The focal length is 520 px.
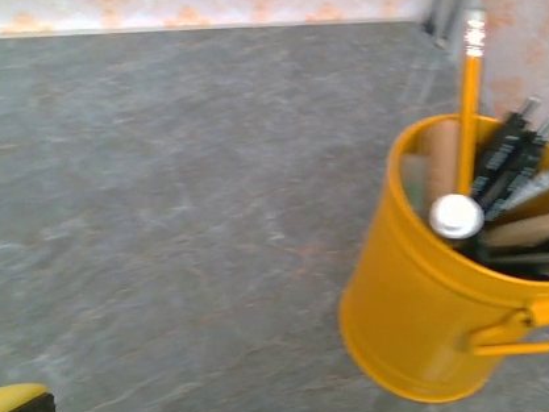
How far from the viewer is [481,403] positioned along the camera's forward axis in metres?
0.263

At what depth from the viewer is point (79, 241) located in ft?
1.018

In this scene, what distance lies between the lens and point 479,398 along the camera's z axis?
0.265 metres

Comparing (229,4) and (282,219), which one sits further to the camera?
(229,4)

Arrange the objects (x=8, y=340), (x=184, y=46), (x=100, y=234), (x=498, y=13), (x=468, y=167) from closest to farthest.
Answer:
1. (x=468, y=167)
2. (x=8, y=340)
3. (x=100, y=234)
4. (x=184, y=46)
5. (x=498, y=13)

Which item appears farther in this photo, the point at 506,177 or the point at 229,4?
the point at 229,4

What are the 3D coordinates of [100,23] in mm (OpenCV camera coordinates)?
(-158, -168, 484)

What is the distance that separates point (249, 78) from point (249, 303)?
0.216m

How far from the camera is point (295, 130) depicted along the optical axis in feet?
1.300

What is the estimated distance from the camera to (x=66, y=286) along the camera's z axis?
0.289 m

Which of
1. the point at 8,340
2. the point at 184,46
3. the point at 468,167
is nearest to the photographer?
the point at 468,167

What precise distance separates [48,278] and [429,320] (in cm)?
20.6

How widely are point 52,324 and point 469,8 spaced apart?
19.52 inches

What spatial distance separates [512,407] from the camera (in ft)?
0.861

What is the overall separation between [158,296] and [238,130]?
15.1 centimetres

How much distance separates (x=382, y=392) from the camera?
26.3cm

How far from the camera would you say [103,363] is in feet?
0.859

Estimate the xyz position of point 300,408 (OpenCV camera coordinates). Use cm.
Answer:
(1.3, 10.1, 25.4)

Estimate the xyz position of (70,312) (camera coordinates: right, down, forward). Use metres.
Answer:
(-0.108, 0.057, 0.279)

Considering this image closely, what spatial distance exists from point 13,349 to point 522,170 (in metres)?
0.259

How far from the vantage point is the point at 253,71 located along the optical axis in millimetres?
441

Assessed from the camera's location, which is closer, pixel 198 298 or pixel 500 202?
pixel 500 202

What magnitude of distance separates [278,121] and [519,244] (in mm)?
229
